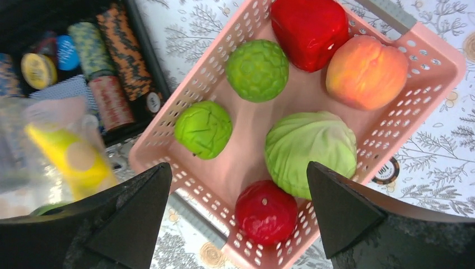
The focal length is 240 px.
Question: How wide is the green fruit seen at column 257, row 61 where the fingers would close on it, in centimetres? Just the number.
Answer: 6.8

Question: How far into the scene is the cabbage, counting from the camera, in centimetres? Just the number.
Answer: 23.6

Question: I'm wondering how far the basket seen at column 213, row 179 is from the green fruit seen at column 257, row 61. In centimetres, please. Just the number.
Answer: 17.1

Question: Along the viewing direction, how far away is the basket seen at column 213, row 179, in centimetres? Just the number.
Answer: 33.9

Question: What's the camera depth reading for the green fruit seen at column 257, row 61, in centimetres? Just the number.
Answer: 25.6

